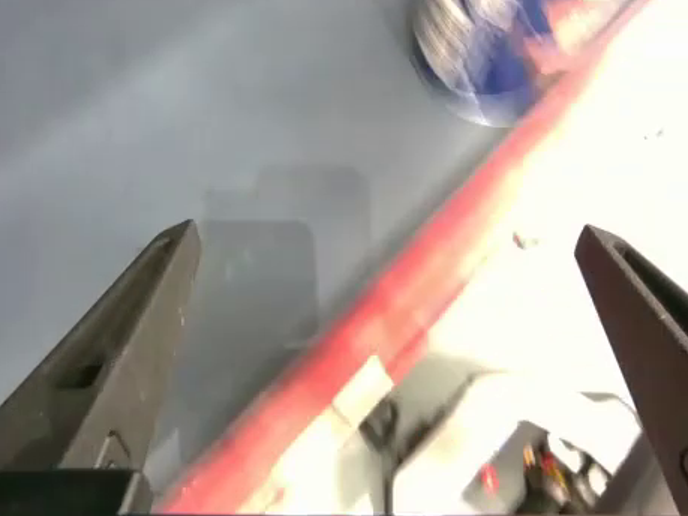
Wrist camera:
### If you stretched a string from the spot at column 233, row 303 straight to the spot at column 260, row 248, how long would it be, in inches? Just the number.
0.9

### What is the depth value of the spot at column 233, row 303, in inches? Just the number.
7.1

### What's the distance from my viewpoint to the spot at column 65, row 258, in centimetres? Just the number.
18.7

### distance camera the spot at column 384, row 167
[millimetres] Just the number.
203

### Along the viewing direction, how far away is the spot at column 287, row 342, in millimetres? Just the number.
177

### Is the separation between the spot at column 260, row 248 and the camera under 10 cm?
Nope

